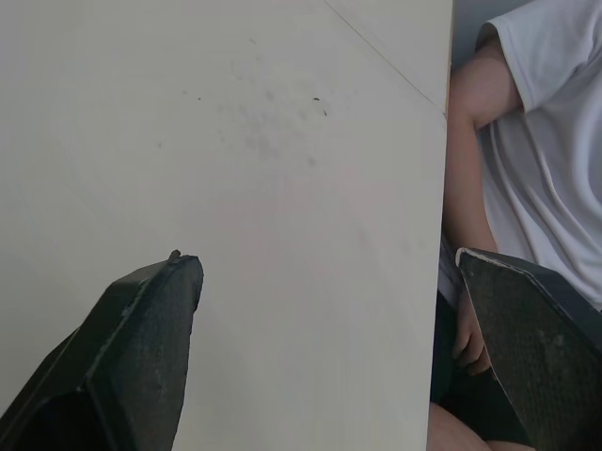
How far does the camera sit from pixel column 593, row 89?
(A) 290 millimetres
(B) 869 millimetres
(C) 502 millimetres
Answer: (C) 502 millimetres
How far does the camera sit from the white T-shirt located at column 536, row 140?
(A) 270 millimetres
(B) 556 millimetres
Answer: (B) 556 millimetres
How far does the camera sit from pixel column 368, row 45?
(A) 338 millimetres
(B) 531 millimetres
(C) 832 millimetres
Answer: (A) 338 millimetres
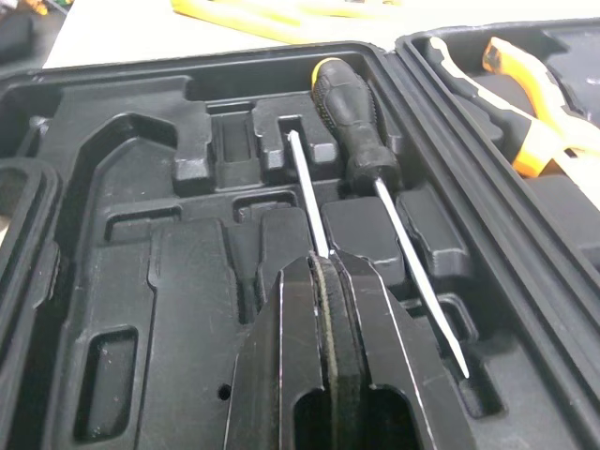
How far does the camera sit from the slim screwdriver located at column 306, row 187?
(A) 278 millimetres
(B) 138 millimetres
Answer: (B) 138 millimetres
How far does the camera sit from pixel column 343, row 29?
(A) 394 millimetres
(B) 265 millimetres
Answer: (B) 265 millimetres
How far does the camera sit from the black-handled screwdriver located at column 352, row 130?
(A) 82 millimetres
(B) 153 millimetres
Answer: (B) 153 millimetres
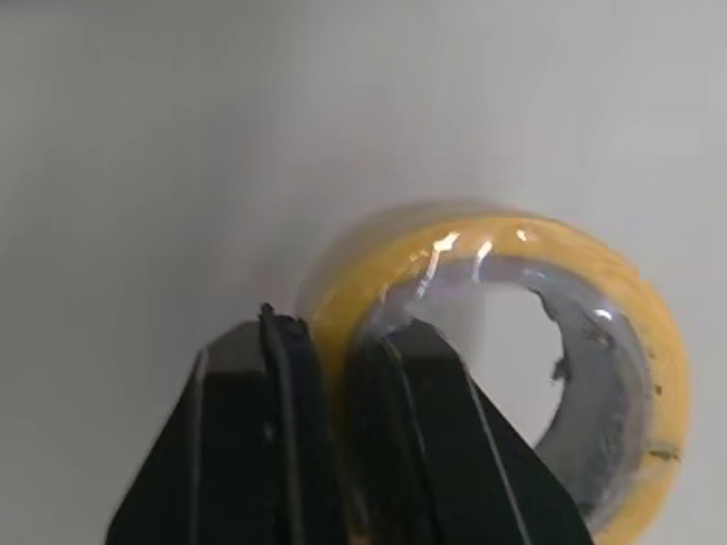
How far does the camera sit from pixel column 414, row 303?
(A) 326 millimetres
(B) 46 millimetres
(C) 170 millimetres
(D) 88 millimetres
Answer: (D) 88 millimetres
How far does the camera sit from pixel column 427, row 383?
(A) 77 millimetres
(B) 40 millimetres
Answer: (A) 77 millimetres
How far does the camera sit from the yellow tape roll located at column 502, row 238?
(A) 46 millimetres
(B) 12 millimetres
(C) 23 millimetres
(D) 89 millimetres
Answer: (D) 89 millimetres
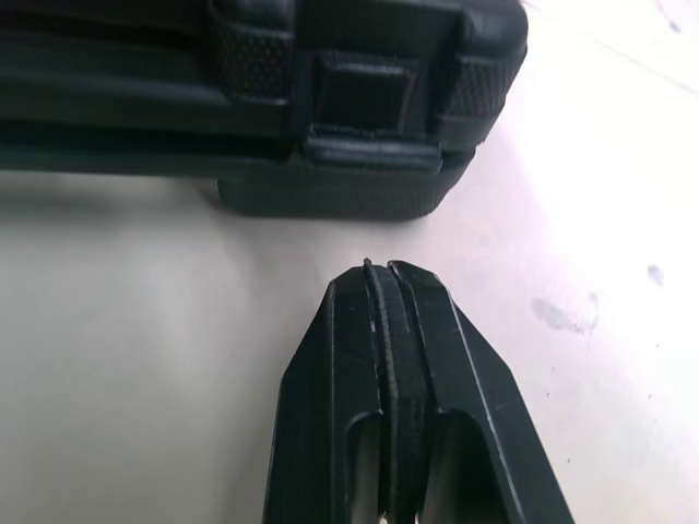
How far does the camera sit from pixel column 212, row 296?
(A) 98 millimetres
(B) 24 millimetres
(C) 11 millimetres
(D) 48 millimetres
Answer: (A) 98 millimetres
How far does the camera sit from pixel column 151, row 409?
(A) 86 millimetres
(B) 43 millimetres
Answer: (A) 86 millimetres
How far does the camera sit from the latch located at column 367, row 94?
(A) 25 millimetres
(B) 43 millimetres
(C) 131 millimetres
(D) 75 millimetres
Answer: (D) 75 millimetres
